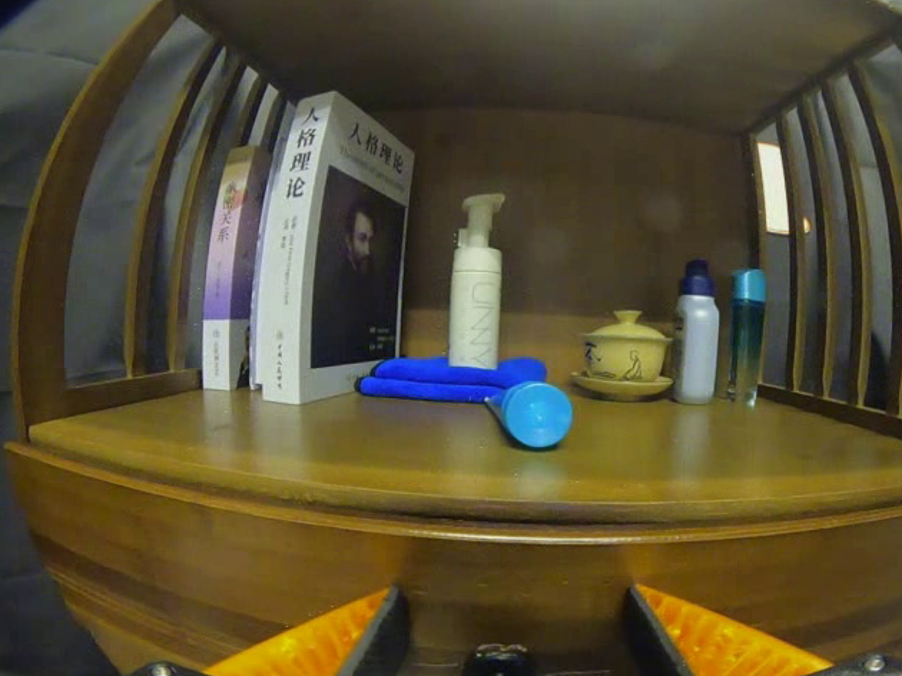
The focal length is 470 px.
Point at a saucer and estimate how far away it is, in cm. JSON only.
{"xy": [617, 388], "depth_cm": 36.4}
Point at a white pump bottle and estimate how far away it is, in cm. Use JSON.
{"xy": [477, 259], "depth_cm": 36.4}
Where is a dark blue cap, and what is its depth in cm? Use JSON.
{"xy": [693, 284], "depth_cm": 36.1}
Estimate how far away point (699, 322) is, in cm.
35.5
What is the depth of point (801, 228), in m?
0.350
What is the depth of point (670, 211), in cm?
45.9
